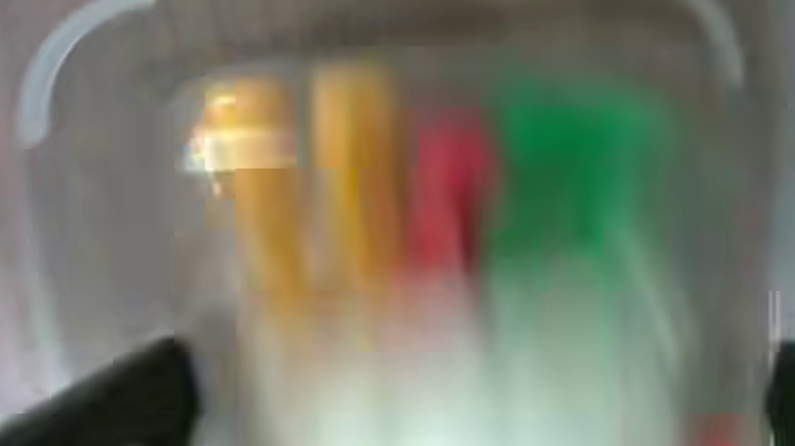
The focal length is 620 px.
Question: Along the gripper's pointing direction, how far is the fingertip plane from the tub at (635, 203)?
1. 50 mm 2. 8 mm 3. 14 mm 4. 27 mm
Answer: 1. 50 mm

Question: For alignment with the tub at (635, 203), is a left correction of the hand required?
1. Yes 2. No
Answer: 2. No

